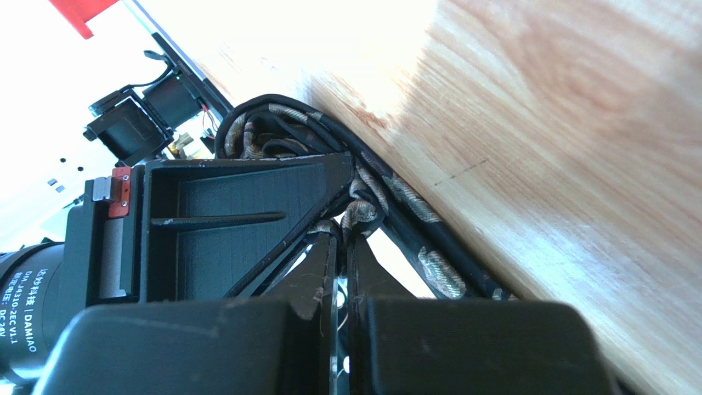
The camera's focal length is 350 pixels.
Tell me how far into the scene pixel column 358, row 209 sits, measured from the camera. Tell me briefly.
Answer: The scene depth at pixel column 358, row 209 is 14.0 centimetres.
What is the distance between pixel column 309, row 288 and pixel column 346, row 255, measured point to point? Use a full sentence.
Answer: The direct distance between pixel column 309, row 288 and pixel column 346, row 255 works out to 3.4 centimetres.
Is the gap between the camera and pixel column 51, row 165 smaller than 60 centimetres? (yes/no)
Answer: Yes.
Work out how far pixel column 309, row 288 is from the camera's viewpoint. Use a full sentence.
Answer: In camera coordinates, pixel column 309, row 288 has a depth of 8.4 centimetres.
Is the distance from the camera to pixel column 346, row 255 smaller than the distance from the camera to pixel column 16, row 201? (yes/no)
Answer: Yes.
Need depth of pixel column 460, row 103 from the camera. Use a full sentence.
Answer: The image puts pixel column 460, row 103 at a depth of 7.7 centimetres.
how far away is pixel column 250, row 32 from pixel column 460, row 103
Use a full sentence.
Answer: The distance from pixel column 460, row 103 to pixel column 250, row 32 is 12.6 centimetres.
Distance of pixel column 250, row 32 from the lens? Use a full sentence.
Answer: The distance between the lens and pixel column 250, row 32 is 16.5 centimetres.
